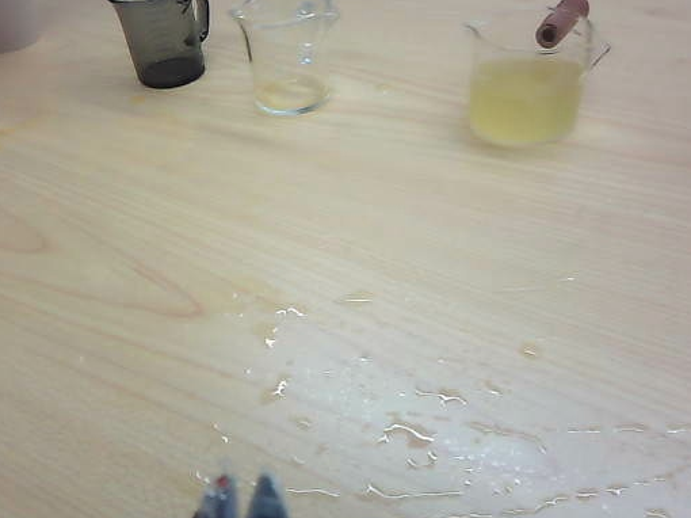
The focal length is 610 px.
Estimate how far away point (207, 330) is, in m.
0.26
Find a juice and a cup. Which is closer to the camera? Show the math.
Juice: at (523, 105), depth ~ 33.1 cm
Cup: at (159, 10), depth ~ 40.8 cm
Compare the depths: 33.1 < 40.8
Closer: juice
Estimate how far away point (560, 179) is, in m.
0.32
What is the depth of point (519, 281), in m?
0.27
